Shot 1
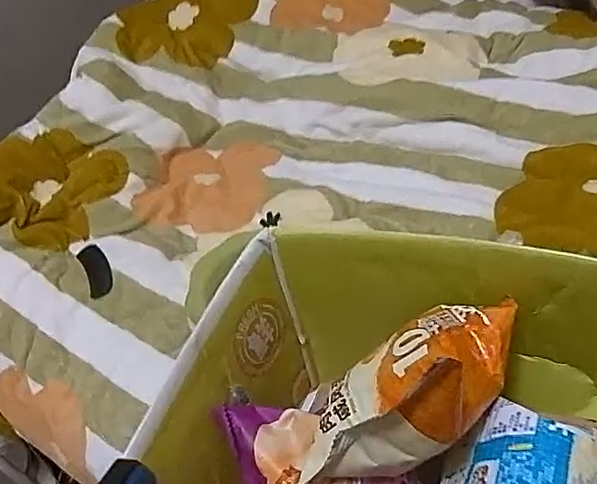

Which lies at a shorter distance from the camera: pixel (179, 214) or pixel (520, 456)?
pixel (520, 456)
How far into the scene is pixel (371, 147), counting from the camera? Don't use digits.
eighty-six centimetres
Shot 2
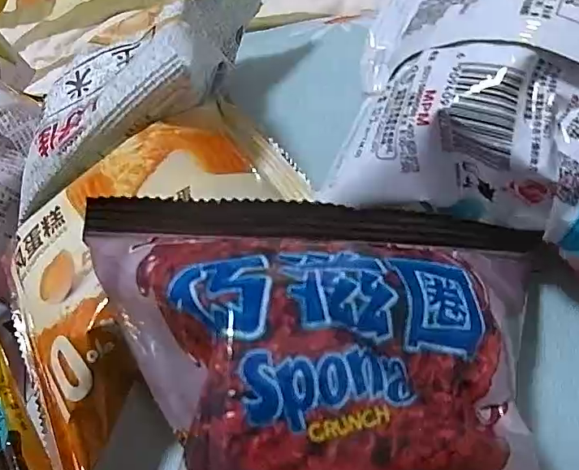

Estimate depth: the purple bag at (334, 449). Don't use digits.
seven centimetres
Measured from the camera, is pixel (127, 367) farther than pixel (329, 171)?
no
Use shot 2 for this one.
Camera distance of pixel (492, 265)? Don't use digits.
eleven centimetres
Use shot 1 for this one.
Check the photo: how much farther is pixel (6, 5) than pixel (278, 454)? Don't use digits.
seventy-six centimetres
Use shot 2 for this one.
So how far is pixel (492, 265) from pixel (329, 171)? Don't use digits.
nine centimetres
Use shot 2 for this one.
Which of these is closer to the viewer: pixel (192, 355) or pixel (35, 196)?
pixel (192, 355)
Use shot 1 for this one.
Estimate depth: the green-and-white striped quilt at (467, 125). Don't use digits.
eighty-one centimetres
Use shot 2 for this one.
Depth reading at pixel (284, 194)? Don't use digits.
fifteen centimetres
